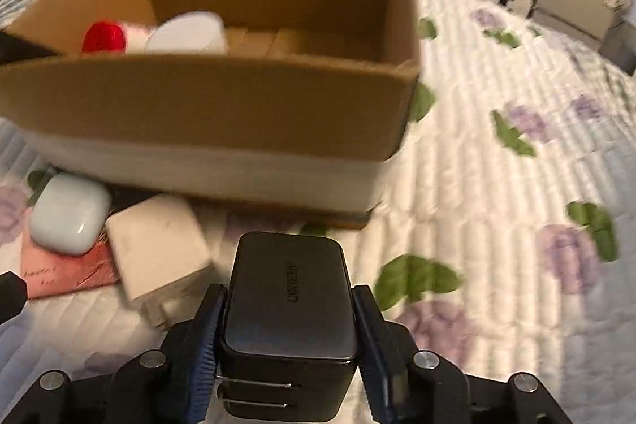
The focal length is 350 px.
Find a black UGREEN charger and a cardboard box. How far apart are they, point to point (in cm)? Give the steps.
Black UGREEN charger: at (288, 334), depth: about 9.1 cm
Cardboard box: at (310, 94), depth: about 10.1 cm
Gap in the image plane: about 6.9 cm
Depth gap = 10.1 - 9.1 = 1.0 cm
Total distance = sqrt(gap in the image plane^2 + depth gap^2) = sqrt(6.9^2 + 1.0^2) = 7.0 cm
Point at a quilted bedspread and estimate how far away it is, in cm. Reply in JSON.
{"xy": [573, 239], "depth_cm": 14.8}
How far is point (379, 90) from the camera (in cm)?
9.5
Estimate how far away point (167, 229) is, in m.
0.168
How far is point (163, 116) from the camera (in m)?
0.121
